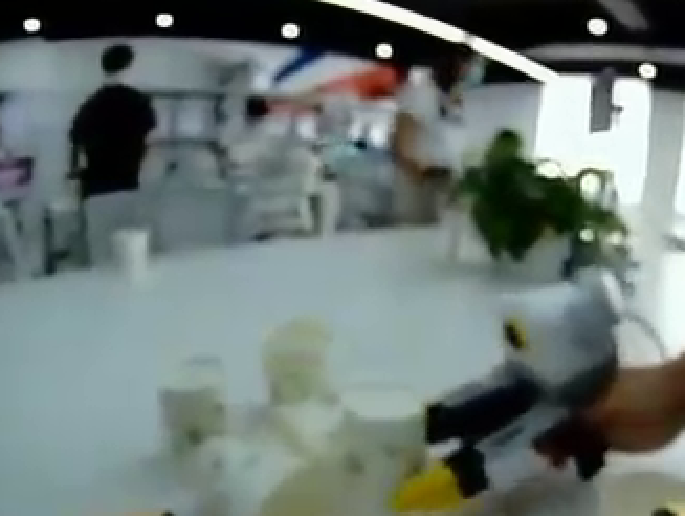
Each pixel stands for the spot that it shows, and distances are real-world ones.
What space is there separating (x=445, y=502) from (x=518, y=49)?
5677 mm

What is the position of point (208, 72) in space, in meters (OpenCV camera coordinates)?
(-1.580, -2.161, 4.694)

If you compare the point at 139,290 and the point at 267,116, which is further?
the point at 267,116

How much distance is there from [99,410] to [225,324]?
0.254 metres

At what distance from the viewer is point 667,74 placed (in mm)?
3945

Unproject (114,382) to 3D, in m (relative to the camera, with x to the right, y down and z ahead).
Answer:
(-0.263, 0.128, 0.444)

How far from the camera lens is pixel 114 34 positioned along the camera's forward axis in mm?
3978

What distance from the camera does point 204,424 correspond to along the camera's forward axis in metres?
0.290

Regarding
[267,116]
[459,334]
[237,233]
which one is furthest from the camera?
[267,116]

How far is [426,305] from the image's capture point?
0.725 meters

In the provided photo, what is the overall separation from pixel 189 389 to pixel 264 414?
0.128 metres

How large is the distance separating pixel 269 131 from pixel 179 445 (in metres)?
5.189

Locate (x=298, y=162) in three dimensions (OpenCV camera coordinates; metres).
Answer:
(-0.324, -0.689, 3.172)

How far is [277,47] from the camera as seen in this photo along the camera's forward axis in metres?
5.022

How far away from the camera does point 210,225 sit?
113.4 centimetres

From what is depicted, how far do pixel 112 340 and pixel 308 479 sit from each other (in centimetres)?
43.5

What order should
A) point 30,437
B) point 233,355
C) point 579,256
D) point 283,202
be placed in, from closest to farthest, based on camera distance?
1. point 30,437
2. point 233,355
3. point 579,256
4. point 283,202

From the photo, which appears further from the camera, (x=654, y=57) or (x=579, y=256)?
(x=654, y=57)

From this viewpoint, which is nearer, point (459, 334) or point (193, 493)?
point (193, 493)

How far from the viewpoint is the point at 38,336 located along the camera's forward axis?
0.558 meters

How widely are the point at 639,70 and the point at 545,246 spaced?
4995 mm

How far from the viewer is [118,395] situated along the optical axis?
0.418 metres

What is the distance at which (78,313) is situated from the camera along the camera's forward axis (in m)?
0.653
